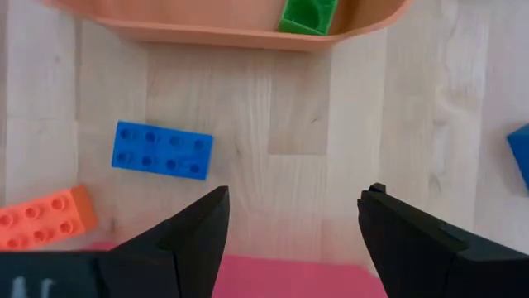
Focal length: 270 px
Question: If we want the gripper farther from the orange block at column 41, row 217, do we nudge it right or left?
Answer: right

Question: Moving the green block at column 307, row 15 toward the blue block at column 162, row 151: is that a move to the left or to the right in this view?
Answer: left

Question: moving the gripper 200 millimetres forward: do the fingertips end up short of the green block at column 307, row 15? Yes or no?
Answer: no

